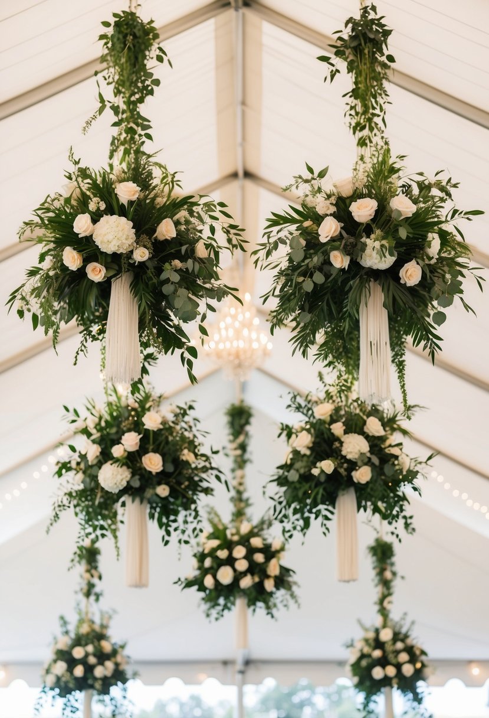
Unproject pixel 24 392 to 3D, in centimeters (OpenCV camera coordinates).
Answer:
(-200, 30, 776)

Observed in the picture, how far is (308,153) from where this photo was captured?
625 centimetres

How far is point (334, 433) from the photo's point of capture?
520 centimetres

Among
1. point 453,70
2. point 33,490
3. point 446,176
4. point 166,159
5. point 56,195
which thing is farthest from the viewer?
point 33,490

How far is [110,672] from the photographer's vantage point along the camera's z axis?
8.01 metres

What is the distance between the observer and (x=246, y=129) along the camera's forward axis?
6.82m

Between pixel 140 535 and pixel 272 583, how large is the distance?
246 cm

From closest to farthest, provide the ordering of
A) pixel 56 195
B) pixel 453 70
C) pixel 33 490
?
1. pixel 56 195
2. pixel 453 70
3. pixel 33 490

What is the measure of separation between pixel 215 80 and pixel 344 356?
10.2 feet

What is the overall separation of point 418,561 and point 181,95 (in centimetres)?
688

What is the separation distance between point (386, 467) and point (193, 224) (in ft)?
7.46

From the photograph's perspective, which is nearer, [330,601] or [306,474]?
[306,474]

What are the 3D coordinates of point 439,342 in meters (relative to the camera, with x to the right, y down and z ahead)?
(1.51, -0.13, 6.58)

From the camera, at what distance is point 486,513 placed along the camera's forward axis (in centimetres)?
926

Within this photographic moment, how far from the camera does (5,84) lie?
14.8 feet

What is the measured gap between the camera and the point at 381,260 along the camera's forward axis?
3053 millimetres

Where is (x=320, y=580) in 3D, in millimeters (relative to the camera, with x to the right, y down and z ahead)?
(962, 2822, 10867)

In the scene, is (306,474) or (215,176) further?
(215,176)

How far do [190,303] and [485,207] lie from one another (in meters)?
2.82

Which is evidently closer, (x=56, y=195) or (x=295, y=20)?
(x=56, y=195)

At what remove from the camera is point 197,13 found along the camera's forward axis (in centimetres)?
529

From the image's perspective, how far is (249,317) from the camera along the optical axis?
828 centimetres

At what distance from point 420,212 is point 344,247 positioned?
30 centimetres
